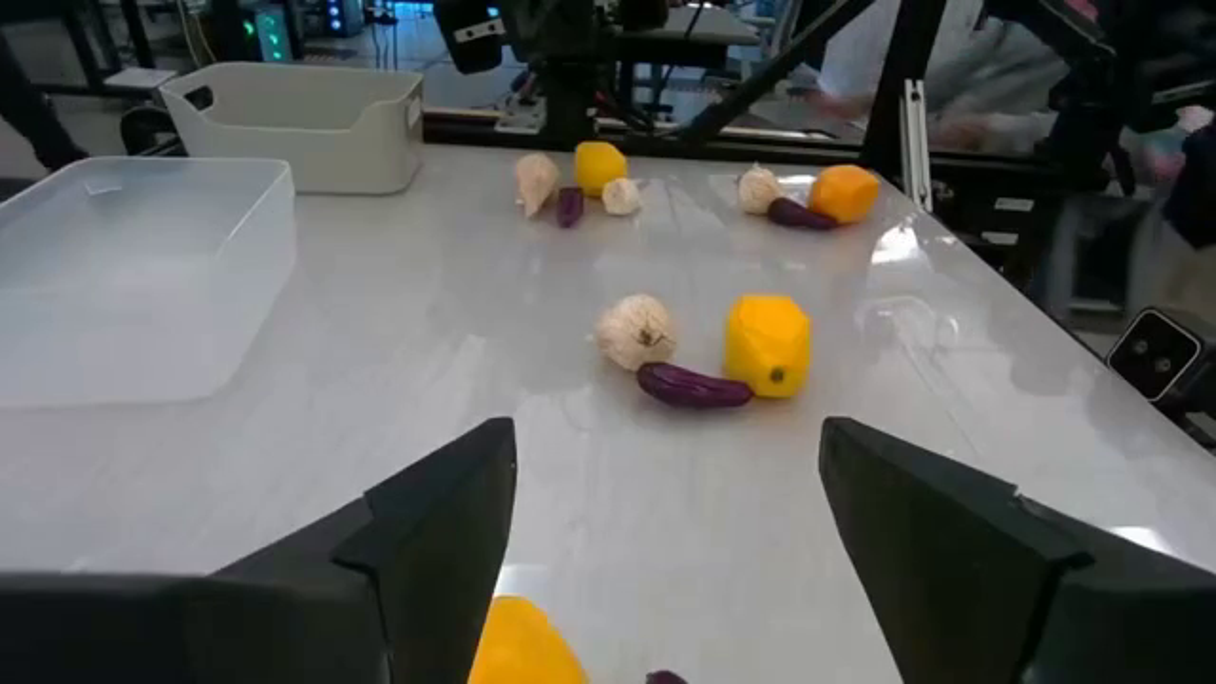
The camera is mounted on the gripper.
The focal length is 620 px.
Taking the white-grey bin located at column 323, row 116 as reference, the smooth yellow-orange oval toy fruit located at column 766, row 361 appears on the right side in the photo.
In this photo, the way the long purple eggplant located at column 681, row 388 must go, left or right, to reach the white-grey bin located at column 323, row 116 is left.
The depth of the long purple eggplant relative to the white-grey bin located at column 323, row 116, from the camera's perspective: closer.
The vertical direction in the picture that takes the long purple eggplant to the white-grey bin located at column 323, row 116 is up.
toward the smooth yellow-orange oval toy fruit located at column 766, row 361, the camera-relative depth direction for the white-grey bin located at column 323, row 116: closer
